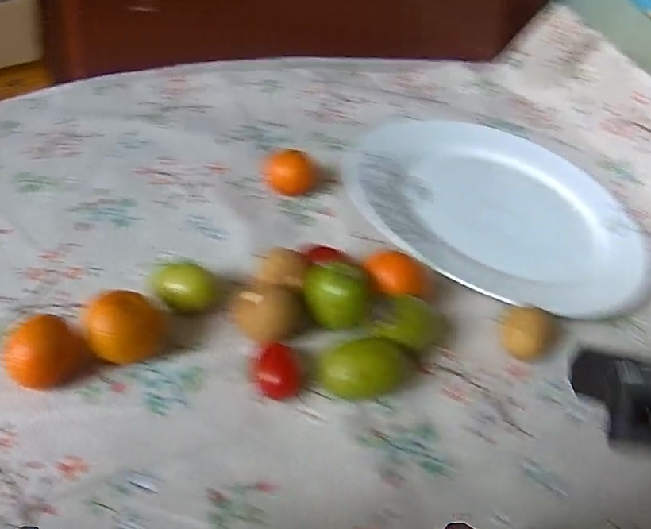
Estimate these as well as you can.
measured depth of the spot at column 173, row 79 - 454 millimeters
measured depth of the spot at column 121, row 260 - 297 millimeters
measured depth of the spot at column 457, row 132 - 437 millimeters
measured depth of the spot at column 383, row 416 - 242 millimeters
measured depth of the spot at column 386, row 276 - 277 millimeters
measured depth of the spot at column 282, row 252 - 281 millimeters
